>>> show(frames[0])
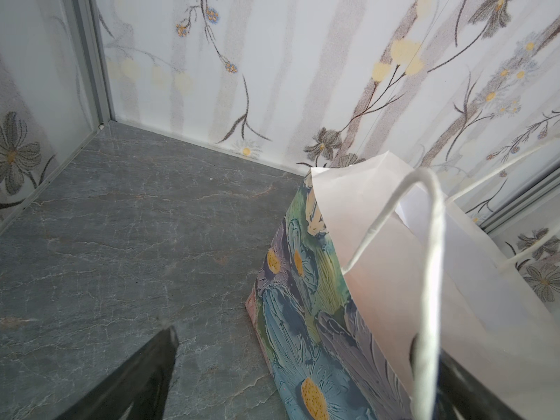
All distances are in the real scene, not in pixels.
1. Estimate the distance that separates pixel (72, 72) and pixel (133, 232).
0.31 meters
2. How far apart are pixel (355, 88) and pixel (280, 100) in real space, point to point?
0.17 meters
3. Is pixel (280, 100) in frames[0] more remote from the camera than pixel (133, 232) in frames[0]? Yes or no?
yes
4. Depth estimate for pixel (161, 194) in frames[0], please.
0.44 meters
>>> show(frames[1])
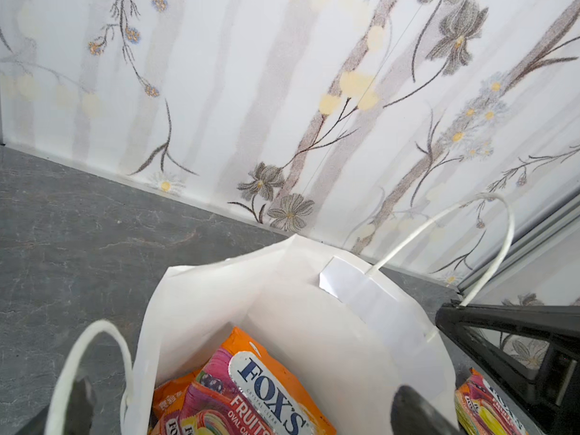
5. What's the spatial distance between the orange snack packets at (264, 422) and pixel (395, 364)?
0.13 meters
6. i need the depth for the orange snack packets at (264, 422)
0.29 meters
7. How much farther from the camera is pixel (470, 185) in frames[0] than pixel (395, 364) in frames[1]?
0.41 meters
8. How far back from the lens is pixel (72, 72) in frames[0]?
0.44 meters
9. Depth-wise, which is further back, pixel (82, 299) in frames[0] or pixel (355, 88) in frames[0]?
pixel (355, 88) in frames[0]
